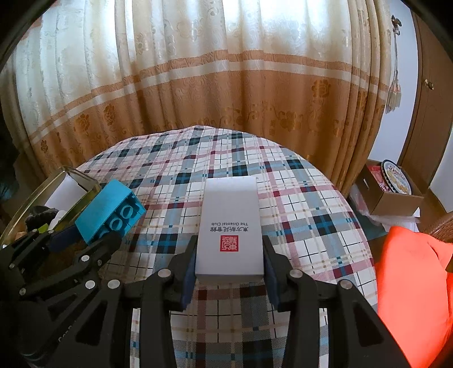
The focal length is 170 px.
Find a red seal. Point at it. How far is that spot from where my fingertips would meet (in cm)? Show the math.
Where the fingertips would meet: at (229, 243), depth: about 12.9 cm
Red seal: at (229, 243), depth: about 10.0 cm
Ahead = object depth - fingertip depth = 10.0 - 12.9 = -2.9 cm
Right of the fingertips: about 0.0 cm
Down from the fingertips: about -0.8 cm
Straight-line distance = sqrt(ahead^2 + right^2 + down^2) = sqrt((-2.9)^2 + 0.0^2 + (-0.8)^2) = 3.0 cm
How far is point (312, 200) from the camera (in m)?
0.183
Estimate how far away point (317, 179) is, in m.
0.208
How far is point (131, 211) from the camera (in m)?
0.140
